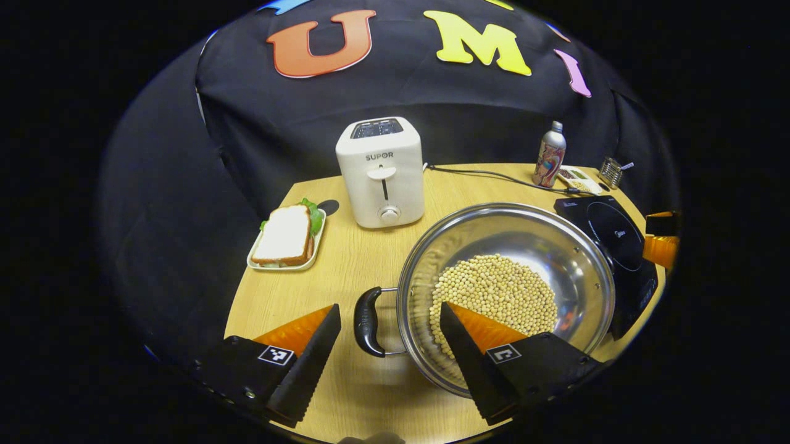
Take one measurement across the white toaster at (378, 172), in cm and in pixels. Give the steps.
True size: about 10.4 cm
Edges: (343, 177), (421, 167)
Apparent size = sqrt((421 - 343)^2 + (177 - 167)^2) = 79 px
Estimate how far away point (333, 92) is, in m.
0.37
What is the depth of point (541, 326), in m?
0.15
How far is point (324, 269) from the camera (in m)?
0.27
